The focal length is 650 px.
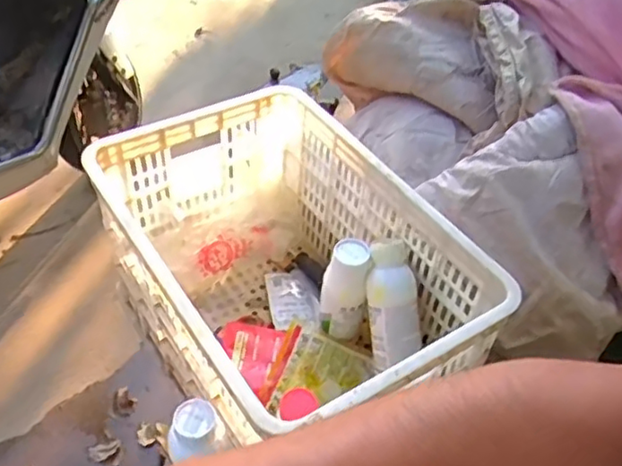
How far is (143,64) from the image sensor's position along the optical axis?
8.728 feet

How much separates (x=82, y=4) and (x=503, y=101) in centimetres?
99.4

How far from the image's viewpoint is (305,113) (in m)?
1.032

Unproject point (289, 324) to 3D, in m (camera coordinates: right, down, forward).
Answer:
(-0.035, 0.147, 1.038)

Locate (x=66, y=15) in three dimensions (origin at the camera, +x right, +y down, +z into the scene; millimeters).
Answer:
(-553, -492, 1469)

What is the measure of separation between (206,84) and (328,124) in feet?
4.917

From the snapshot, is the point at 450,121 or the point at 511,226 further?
the point at 450,121

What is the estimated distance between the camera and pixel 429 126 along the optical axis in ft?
3.657

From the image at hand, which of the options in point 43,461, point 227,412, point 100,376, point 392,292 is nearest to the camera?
point 227,412

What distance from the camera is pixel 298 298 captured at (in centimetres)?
107.0

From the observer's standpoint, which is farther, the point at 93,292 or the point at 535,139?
the point at 93,292

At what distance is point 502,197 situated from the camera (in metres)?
0.921

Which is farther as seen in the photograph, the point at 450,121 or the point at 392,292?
the point at 450,121

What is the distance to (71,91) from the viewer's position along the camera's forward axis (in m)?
1.580

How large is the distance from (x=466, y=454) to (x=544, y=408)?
1.52 inches

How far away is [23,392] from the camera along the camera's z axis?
1.457m

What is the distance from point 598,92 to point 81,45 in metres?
1.148

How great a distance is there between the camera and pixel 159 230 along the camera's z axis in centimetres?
103.6

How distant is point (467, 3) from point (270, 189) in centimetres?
48.7

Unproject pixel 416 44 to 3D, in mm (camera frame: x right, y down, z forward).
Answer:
(190, -340, 1170)

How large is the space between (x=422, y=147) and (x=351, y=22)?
0.904 feet

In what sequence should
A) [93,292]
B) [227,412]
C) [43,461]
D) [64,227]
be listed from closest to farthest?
[227,412] → [43,461] → [93,292] → [64,227]

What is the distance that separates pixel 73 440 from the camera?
135.2cm
